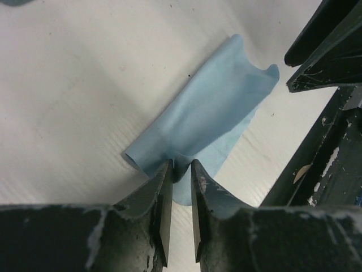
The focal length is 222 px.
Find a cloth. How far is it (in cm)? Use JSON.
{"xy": [209, 113], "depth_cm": 17.4}
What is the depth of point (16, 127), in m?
0.117
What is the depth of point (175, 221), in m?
0.149
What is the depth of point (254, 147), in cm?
19.1
